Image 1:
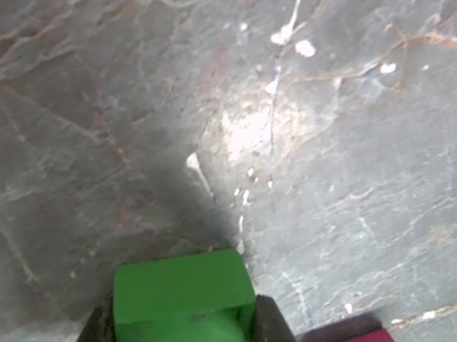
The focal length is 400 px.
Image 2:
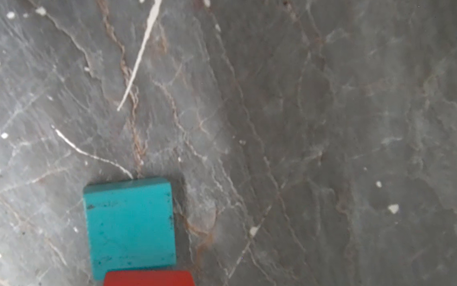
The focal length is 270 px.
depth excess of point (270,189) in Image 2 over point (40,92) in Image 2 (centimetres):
4.4
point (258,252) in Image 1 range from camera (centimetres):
10.5
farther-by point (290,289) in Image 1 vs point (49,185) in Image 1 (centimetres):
3.7
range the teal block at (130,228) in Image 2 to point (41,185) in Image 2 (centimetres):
3.6
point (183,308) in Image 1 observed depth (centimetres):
8.4
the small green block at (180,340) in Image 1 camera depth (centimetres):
8.6
